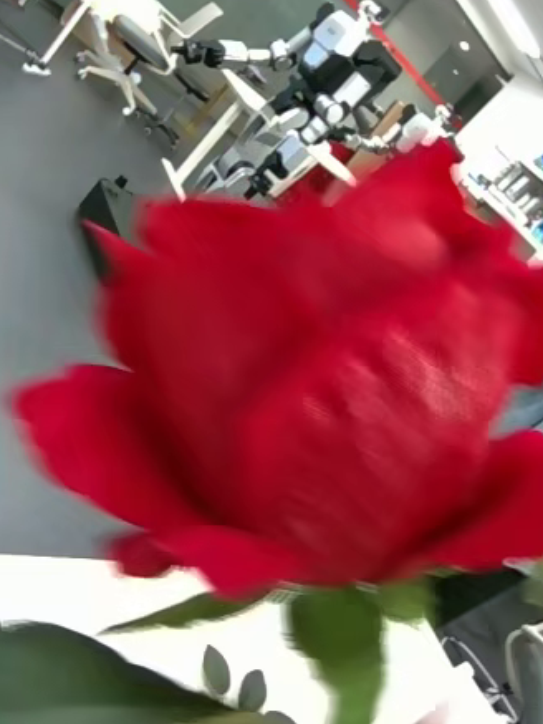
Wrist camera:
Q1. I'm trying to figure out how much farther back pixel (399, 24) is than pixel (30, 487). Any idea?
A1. Something like 369 cm.

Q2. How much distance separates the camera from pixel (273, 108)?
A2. It's about 264 cm away.

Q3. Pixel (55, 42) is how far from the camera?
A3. 419 cm.

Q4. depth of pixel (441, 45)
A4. 548 cm from the camera.

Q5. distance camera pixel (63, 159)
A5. The camera is 330 cm from pixel (63, 159).

